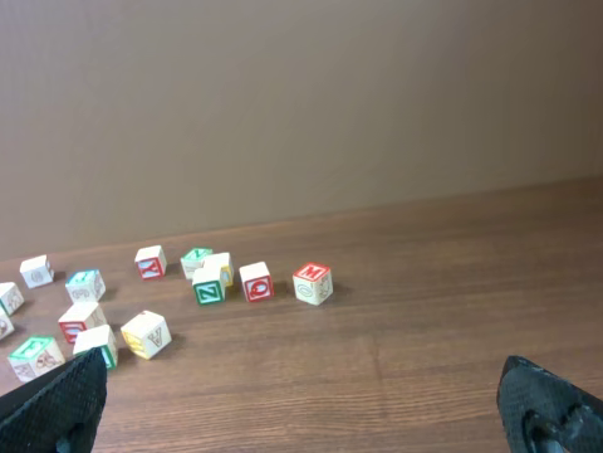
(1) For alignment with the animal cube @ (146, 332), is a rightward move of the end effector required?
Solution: No
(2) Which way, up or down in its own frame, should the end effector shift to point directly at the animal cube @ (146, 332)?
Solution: Down
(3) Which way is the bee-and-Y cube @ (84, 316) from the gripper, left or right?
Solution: Left
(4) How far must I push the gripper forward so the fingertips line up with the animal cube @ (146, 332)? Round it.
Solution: 23 cm
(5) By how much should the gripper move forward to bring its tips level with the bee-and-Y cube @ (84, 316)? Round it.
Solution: 27 cm
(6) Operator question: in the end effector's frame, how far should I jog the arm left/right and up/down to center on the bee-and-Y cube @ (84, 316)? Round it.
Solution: 23 cm left, 19 cm down
